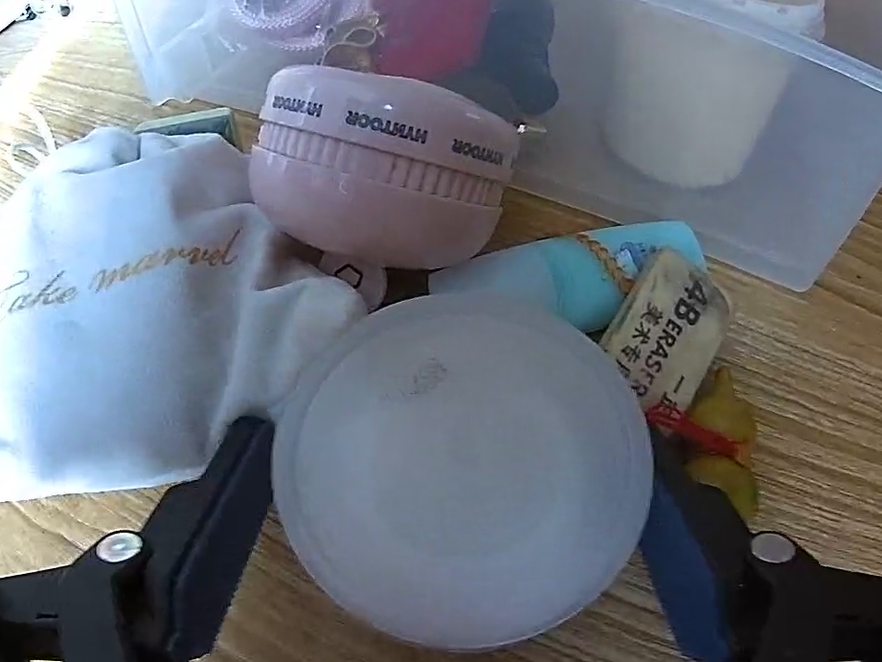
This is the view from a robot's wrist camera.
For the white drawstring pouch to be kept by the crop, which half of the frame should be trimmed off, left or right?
Right
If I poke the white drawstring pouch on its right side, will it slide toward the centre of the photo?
No
